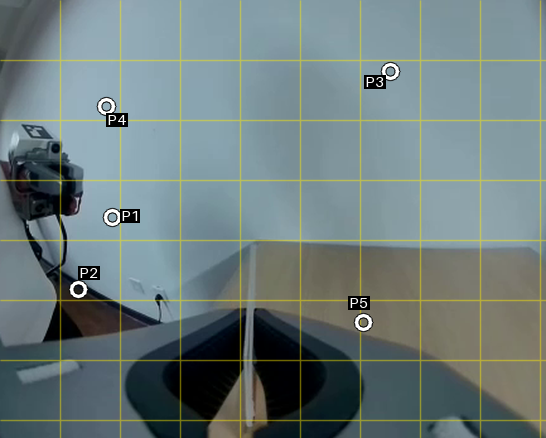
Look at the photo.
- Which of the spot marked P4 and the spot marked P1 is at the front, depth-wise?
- The spot marked P4
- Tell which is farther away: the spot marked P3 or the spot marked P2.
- The spot marked P2
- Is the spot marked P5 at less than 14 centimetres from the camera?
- No
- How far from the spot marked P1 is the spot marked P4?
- 49.4 centimetres
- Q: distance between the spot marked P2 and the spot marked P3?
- 257.7 centimetres
